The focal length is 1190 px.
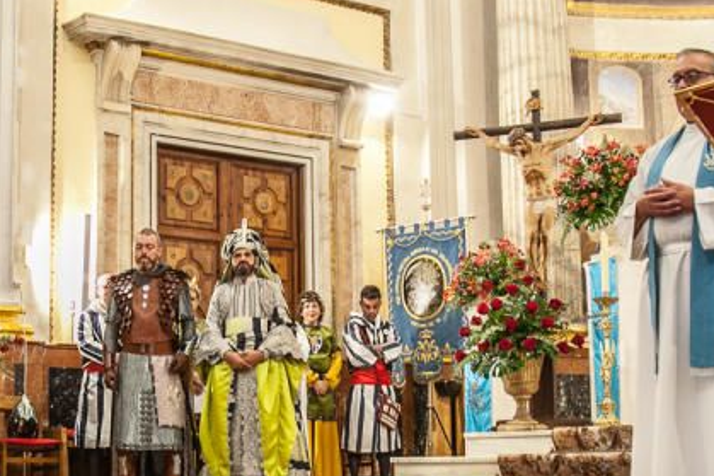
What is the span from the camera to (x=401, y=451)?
10309mm

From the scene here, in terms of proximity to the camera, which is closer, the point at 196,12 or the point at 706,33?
the point at 196,12

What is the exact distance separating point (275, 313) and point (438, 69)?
6.88 m

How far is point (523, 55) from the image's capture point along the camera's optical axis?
13.4 meters

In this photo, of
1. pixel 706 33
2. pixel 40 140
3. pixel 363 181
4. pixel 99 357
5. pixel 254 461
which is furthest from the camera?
pixel 706 33

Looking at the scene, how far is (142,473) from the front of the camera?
7635mm

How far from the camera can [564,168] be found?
7995 mm

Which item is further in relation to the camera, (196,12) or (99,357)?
(196,12)

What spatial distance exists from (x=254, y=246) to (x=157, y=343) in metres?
0.85

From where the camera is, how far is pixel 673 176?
184 inches

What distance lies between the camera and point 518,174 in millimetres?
13089

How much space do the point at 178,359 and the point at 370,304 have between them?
9.00 feet

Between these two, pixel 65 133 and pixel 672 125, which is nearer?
pixel 65 133

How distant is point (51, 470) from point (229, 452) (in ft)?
10.4

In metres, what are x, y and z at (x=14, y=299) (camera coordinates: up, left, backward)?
(-0.51, 2.88, -9.81)

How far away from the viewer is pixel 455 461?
27.1 feet

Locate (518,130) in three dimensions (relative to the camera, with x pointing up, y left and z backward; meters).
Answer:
(0.93, -1.40, -10.69)

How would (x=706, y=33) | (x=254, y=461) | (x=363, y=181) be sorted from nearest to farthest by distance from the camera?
(x=254, y=461) → (x=363, y=181) → (x=706, y=33)

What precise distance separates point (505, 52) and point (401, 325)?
3914mm

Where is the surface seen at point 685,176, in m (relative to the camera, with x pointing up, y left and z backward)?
(0.23, -1.23, -4.65)

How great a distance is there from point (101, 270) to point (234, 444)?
12.6ft

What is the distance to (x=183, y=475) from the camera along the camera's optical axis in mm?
7609

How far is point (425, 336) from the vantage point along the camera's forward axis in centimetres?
1095
